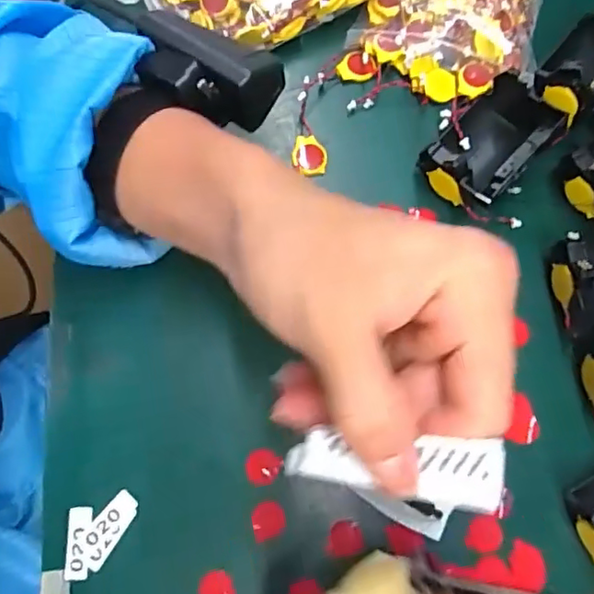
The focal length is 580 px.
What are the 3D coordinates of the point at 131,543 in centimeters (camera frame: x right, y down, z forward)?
(-7.6, 11.4, 28.2)

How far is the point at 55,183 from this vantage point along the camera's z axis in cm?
24.1

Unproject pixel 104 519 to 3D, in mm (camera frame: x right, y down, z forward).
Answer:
(-90, 103, 284)

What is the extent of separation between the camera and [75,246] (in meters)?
0.254

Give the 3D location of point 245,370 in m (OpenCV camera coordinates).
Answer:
(-0.026, 0.037, 0.305)

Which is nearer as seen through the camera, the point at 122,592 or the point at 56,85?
the point at 56,85

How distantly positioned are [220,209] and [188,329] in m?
0.112

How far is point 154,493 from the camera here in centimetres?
28.7

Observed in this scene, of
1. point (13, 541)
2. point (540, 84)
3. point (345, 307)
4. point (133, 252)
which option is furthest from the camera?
point (13, 541)

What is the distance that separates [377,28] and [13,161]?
21.5 cm

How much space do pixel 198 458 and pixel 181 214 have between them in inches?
4.95

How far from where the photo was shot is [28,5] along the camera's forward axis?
283 mm

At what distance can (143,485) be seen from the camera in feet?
0.945

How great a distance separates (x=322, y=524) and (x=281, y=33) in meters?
0.263

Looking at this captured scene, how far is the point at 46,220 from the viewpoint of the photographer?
24.7cm

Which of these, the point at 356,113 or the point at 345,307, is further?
the point at 356,113

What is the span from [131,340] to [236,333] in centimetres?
5.5

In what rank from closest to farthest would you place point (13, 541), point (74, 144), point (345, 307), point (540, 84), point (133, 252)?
point (345, 307)
point (74, 144)
point (133, 252)
point (540, 84)
point (13, 541)

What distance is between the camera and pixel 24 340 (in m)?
0.469

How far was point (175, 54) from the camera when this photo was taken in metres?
0.253

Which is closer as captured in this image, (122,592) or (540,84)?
(122,592)

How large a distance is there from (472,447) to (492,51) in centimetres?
25.3

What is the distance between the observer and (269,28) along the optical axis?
32.5 cm
